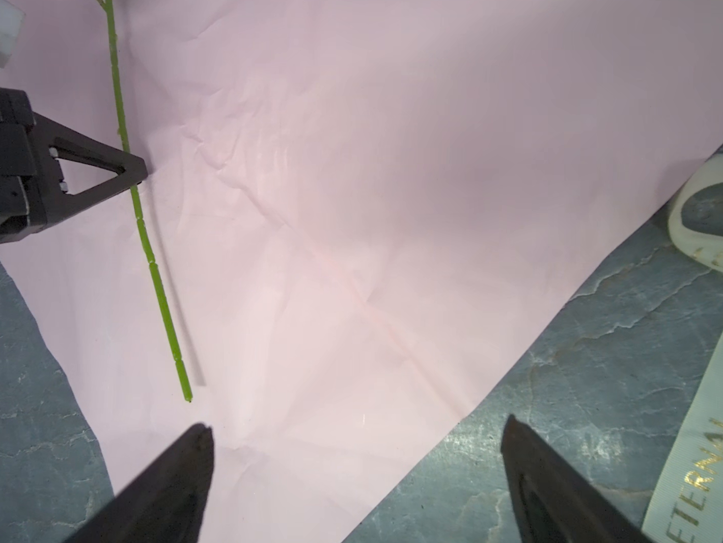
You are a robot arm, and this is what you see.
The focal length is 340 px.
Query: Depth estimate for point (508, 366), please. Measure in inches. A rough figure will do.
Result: Point (508, 366) sits 8in from the camera.
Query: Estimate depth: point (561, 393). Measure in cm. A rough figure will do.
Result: Point (561, 393) lies at roughly 19cm from the camera.
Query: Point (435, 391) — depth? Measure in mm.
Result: Point (435, 391) lies at roughly 210mm from the camera.
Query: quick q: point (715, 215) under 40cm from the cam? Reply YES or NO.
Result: YES
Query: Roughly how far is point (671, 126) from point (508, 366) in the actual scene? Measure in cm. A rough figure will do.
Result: The distance from point (671, 126) to point (508, 366) is 14cm.
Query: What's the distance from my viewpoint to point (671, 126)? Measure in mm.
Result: Relative to the camera, point (671, 126) sits at a depth of 162mm.
